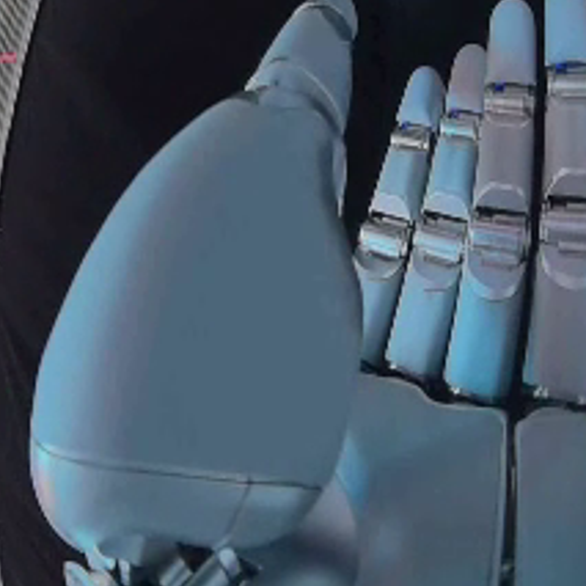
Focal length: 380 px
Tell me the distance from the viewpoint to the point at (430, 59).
Around 51.3 cm.
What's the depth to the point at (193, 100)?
Around 68.4 cm.
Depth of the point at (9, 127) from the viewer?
Around 94.6 cm.
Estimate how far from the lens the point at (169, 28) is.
Around 69.2 cm.
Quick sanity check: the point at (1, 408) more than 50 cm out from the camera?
Yes.
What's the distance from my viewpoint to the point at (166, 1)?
Around 69.0 cm.
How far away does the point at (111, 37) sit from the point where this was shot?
Around 76.1 cm.
